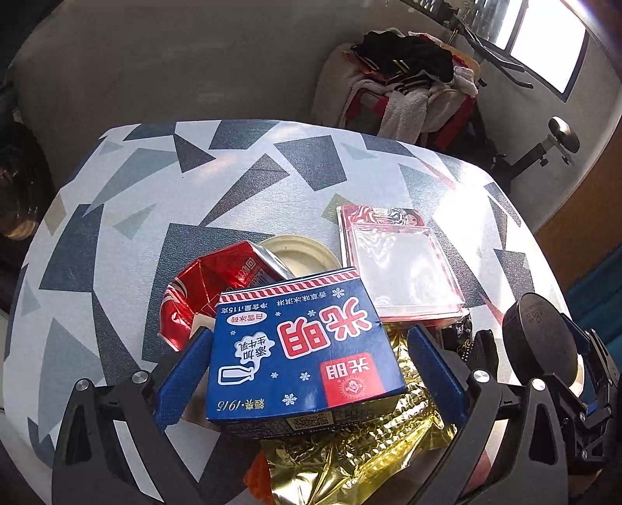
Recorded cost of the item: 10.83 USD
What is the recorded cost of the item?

10.83 USD

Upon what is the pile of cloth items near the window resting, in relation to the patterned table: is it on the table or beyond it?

The pile of cloth items is beyond the patterned table, not on it.

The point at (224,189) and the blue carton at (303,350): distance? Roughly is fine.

roughly 0.23 m

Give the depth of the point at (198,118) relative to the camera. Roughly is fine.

Around 0.83 m.

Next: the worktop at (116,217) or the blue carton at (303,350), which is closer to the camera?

The blue carton.

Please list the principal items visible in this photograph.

The photograph shows a carton, a crushed red can, a clear plastic box, a gold foil wrapper, a round lid, a table, a pile of cloth items and a window.

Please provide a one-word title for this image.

Packaging

